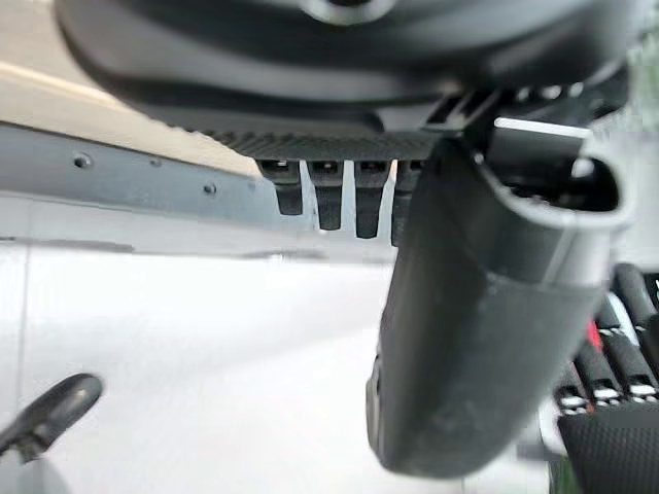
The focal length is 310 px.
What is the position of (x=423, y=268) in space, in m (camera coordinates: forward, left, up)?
(0.066, -0.017, -0.002)

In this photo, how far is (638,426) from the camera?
18.6 centimetres

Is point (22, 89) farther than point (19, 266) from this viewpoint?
No

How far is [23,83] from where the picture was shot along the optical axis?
0.153 m

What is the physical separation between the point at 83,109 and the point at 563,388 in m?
0.347

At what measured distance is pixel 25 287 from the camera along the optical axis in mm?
483

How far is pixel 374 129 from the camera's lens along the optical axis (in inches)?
2.38

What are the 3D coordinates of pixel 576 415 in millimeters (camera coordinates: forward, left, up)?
(202, -151, -102)

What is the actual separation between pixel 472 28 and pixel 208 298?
29.24 inches

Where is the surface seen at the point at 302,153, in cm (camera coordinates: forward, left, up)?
(8.2, 1.1, 2.8)

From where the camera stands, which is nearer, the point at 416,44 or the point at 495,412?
the point at 416,44

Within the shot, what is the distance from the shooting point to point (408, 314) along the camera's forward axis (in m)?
0.071

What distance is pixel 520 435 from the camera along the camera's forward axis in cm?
7.0

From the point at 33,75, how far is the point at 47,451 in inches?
23.91

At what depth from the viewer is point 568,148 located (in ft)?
0.175

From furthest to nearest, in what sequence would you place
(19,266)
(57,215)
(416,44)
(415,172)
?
(19,266) → (57,215) → (415,172) → (416,44)

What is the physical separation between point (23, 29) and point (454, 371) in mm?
229

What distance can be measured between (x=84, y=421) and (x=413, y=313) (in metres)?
0.698

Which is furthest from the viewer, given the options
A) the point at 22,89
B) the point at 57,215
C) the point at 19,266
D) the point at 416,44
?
the point at 19,266

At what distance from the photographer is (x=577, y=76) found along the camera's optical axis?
0.047 meters

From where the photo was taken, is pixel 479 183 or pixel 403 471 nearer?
pixel 479 183

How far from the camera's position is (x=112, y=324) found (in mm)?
567

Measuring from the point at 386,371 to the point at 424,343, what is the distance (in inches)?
0.67
